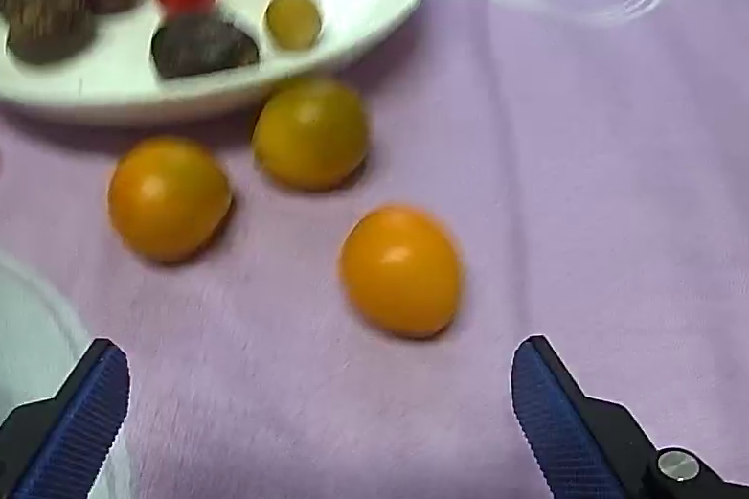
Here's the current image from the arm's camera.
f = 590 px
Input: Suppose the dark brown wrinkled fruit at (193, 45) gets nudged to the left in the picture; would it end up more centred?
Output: no
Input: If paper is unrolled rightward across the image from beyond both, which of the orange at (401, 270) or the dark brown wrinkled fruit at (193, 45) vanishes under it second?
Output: the orange
